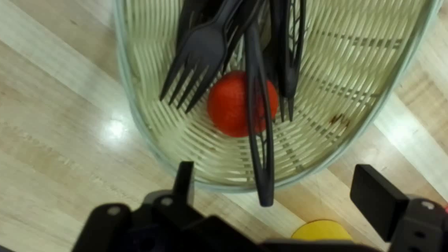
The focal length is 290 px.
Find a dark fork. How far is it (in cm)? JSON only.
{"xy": [290, 52], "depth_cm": 18.5}
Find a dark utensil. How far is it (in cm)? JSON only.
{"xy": [200, 55], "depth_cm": 16.0}
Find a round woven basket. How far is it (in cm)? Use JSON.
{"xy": [363, 34], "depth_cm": 17.6}
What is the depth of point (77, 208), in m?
0.27
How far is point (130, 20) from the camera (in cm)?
14.5
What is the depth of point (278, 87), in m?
0.20
